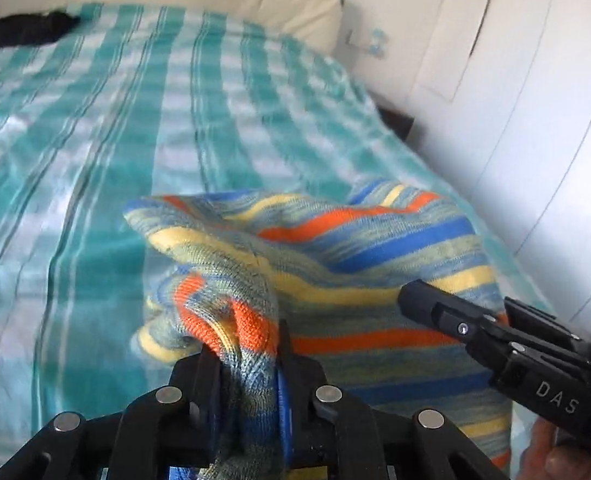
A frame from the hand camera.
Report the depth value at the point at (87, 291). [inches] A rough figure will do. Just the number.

11

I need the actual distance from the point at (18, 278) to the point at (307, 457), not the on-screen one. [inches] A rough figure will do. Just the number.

13

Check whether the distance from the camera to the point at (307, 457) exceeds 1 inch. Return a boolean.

True

